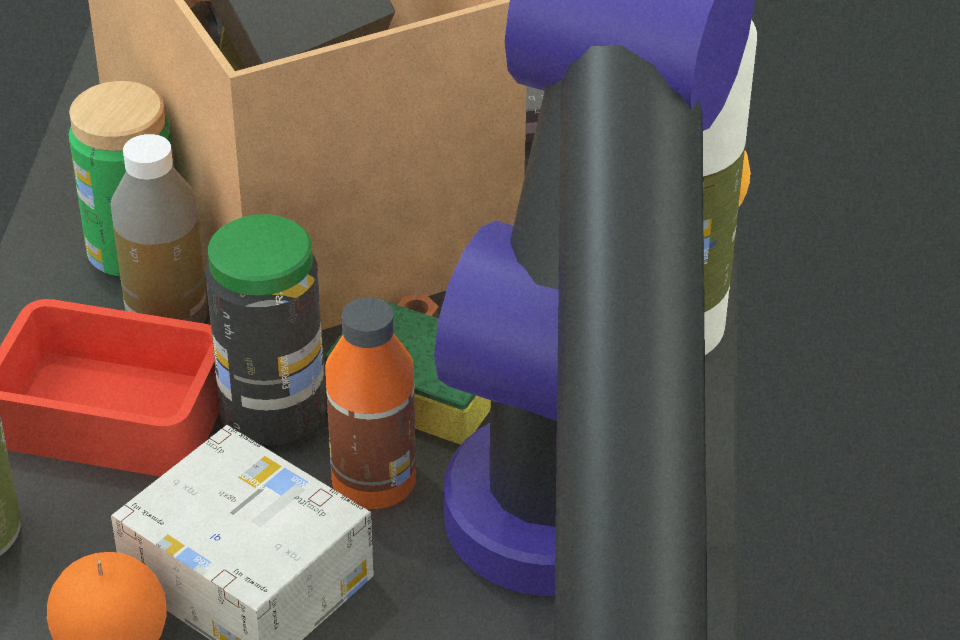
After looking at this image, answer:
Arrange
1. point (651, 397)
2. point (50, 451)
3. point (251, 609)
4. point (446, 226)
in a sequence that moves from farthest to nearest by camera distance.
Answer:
point (446, 226), point (50, 451), point (251, 609), point (651, 397)

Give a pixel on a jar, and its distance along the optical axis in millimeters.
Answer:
(266, 328), 1270 millimeters

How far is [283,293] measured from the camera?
1.26 metres

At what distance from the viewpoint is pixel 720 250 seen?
1.35 meters

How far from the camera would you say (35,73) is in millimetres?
2933

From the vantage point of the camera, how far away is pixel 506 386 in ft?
3.83

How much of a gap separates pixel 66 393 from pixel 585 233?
440 mm

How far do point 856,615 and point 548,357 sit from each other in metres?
1.16

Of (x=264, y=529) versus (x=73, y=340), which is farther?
(x=73, y=340)

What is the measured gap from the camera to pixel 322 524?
1.22 meters

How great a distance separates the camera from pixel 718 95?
3.792 feet

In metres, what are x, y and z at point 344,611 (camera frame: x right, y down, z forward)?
(-0.079, 0.170, 1.242)

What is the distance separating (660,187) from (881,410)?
4.653 ft

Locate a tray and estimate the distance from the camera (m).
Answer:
[107, 386], 1.379 m

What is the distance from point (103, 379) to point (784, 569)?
3.508ft

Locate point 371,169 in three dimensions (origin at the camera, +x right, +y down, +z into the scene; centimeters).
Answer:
(-6.9, -9.6, 135.8)

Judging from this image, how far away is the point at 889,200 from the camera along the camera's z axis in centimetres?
273.4

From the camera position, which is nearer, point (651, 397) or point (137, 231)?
point (651, 397)

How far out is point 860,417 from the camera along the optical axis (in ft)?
7.99
